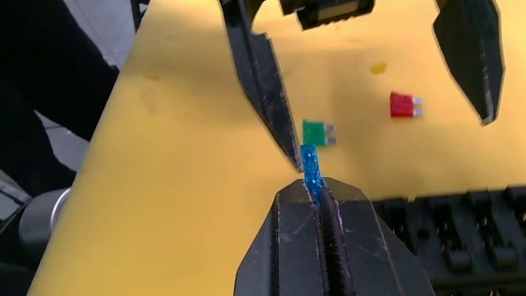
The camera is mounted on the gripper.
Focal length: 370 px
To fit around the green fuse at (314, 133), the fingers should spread 0.7 inches.
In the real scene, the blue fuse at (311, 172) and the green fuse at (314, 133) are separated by 4.6 inches, point to point.
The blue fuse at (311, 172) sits 3.9 inches from the camera.
